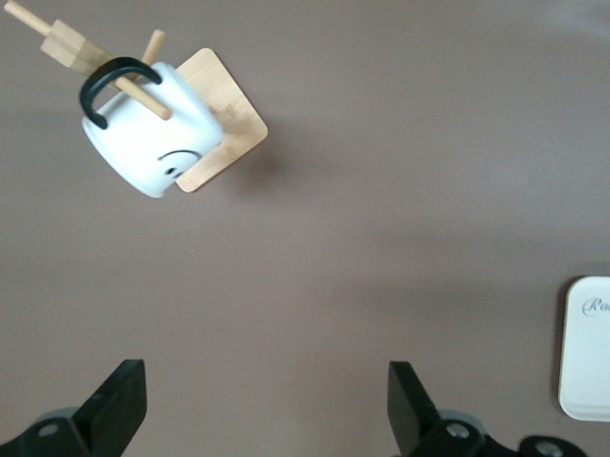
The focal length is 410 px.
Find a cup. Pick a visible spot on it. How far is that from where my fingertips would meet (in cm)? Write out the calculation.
Where the fingertips would meet: pixel (267, 383), depth ≈ 16.4 cm
Cup: pixel (149, 149), depth ≈ 32.9 cm
Forward = object depth − fingertip depth = 32.9 − 16.4 = 16.5 cm
Right of the fingertips ≈ -10.5 cm
Down from the fingertips ≈ -12.5 cm
Total distance = √(forward² + right² + down²) = √(16.5² + (-10.5)² + (-12.5)²) = 23.2 cm
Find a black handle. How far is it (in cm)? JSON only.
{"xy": [121, 66], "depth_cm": 30.4}
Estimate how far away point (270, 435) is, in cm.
66.5
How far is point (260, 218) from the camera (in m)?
0.64
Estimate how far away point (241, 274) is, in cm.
64.6
